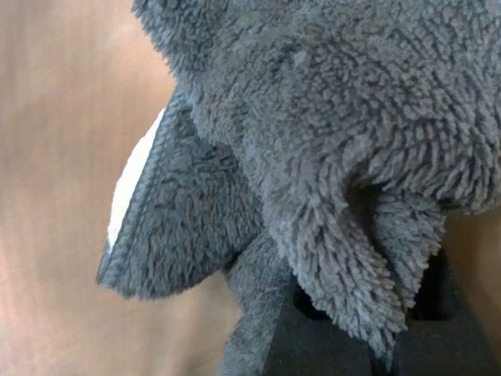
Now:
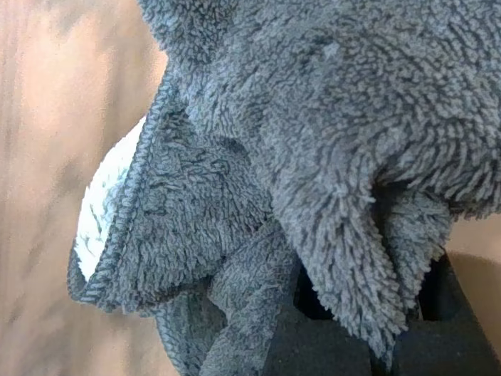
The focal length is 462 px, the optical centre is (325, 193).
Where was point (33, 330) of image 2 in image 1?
hidden
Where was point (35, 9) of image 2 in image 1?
out of view
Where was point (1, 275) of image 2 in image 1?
hidden
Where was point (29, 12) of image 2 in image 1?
out of view
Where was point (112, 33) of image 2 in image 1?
out of view
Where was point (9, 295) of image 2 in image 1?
hidden
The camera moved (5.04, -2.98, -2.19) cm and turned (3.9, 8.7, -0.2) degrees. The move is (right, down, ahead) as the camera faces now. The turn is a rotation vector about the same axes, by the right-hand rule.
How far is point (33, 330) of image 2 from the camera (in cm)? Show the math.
Same point in image 1: hidden, so can't triangulate
Depth ≈ 22.5 cm
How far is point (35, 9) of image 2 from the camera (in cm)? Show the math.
Same point in image 1: out of view, so can't triangulate
Depth ≈ 18.7 cm
